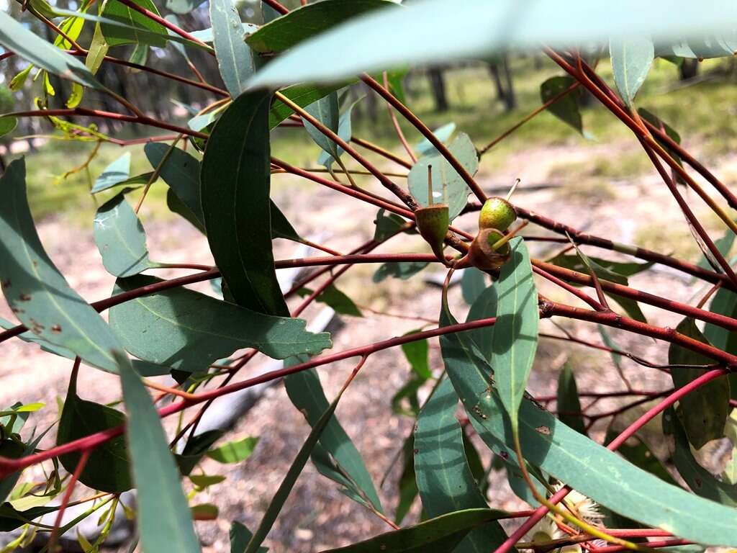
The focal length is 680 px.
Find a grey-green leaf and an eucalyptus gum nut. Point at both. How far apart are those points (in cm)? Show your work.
Grey-green leaf: pixel (242, 204), depth ≈ 20.2 cm
Eucalyptus gum nut: pixel (433, 225), depth ≈ 19.0 cm
Difference in the image plane ≈ 5.6 cm
Depth difference = 20.2 - 19.0 = 1.2 cm
Total distance = √(difference in the image plane² + depth difference²) = √(5.6² + 1.2²) = 5.7 cm
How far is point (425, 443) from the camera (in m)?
0.242
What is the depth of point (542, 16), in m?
0.113
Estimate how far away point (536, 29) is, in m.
0.112
